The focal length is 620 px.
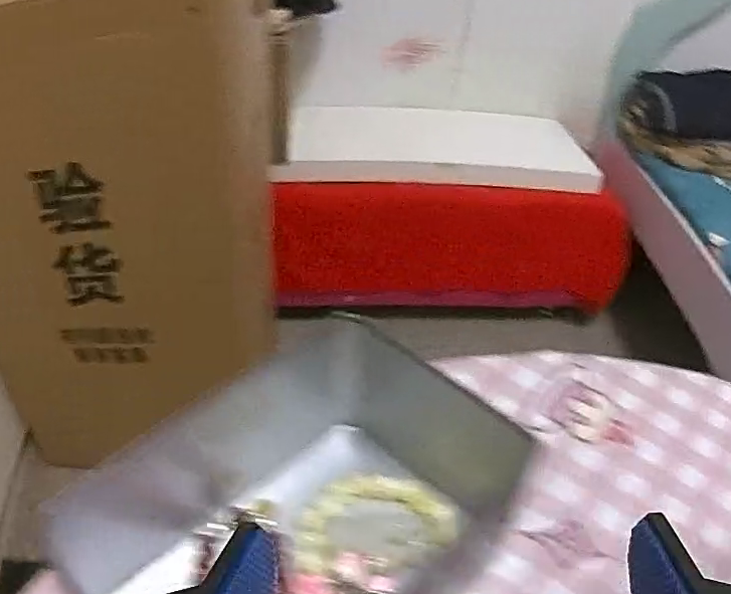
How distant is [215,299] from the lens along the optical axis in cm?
85.4

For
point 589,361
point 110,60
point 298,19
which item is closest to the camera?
point 589,361

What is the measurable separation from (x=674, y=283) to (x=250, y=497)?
1090 mm

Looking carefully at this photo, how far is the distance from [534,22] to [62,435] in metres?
1.31

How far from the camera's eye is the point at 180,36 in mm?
614

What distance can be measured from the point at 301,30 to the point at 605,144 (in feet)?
2.52

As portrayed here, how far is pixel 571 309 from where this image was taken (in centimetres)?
146.7

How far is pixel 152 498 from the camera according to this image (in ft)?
0.66

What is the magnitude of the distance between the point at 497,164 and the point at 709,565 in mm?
1067

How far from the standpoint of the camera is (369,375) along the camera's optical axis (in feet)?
0.82

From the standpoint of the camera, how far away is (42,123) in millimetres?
662

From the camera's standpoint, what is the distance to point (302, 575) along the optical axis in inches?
8.46

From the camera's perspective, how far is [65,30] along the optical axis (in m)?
0.59

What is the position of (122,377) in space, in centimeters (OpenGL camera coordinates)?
(-38.9, -11.7, -93.0)

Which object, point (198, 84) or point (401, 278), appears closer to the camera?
point (198, 84)

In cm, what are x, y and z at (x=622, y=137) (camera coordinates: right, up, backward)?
(59.1, 39.3, -134.7)

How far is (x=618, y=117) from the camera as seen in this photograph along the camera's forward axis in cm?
137.8

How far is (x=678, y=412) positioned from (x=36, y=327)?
87.9cm

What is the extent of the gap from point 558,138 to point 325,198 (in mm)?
574

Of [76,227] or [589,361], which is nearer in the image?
[589,361]

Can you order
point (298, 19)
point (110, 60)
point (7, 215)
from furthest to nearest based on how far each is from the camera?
point (298, 19) → point (7, 215) → point (110, 60)

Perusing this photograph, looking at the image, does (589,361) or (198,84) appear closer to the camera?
(589,361)

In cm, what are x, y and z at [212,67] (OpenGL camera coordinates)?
(-17.2, 25.5, -64.3)
